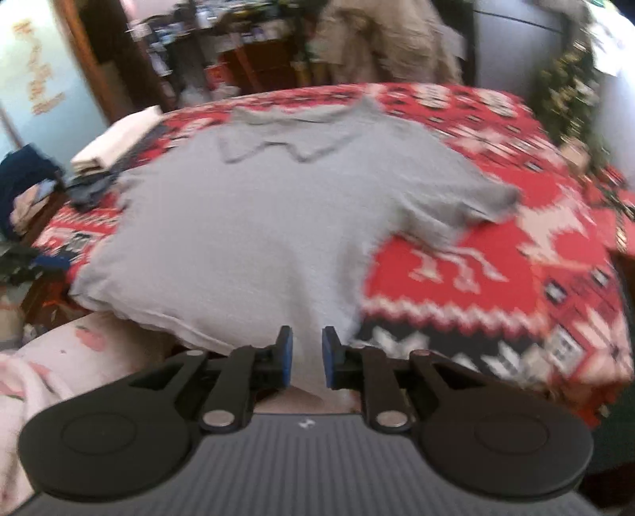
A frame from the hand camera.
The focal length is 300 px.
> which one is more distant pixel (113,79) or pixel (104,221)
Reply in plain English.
pixel (113,79)
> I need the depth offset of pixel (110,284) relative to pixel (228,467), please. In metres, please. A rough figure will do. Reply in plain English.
0.26 m farther.
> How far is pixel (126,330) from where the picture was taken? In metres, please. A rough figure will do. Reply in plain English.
Close to 0.36 m.
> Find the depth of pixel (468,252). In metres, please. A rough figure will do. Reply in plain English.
The camera is 0.23 m from pixel (468,252).
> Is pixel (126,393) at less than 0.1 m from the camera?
yep
